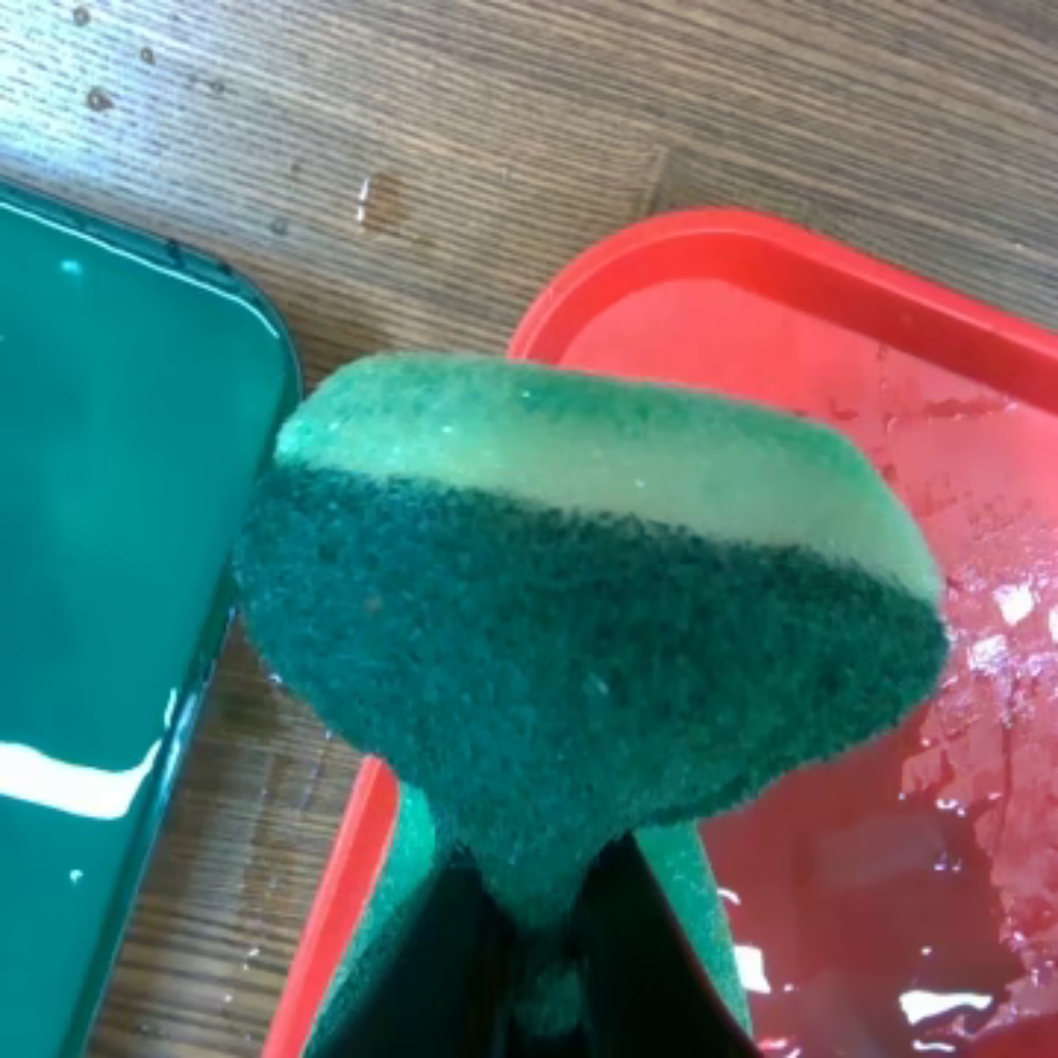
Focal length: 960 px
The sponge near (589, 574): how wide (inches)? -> 2 inches.
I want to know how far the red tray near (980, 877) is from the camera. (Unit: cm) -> 27 centimeters.
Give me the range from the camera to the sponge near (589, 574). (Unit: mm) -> 70 millimeters.
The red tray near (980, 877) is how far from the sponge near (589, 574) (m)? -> 0.26 meters.
